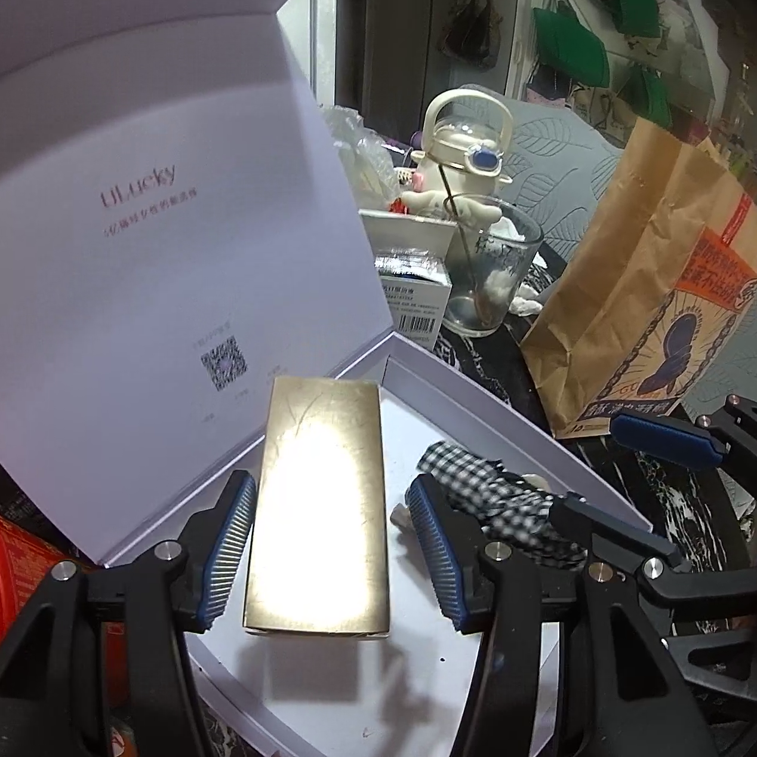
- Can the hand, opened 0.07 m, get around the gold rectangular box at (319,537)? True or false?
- true
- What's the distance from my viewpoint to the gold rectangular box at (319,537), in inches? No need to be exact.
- About 4 in.
